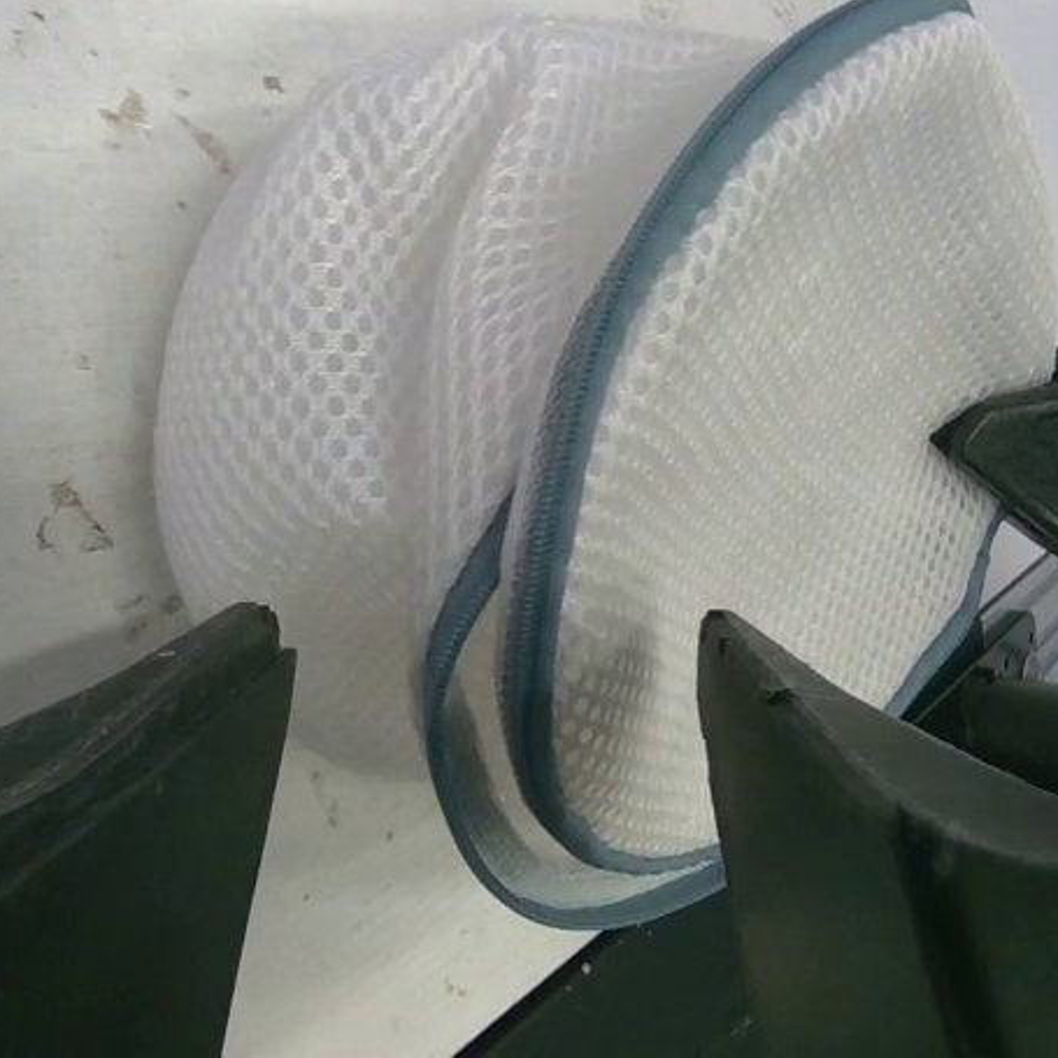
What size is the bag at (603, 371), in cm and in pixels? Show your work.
Physical size ≈ 16.4 cm
Endpoints: (577, 22), (646, 919)
Size in pixels = √((646 − 577)² + (919 − 22)²) = 900 px
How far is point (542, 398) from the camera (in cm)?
13.4
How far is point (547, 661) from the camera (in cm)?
13.4
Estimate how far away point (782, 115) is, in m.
0.133
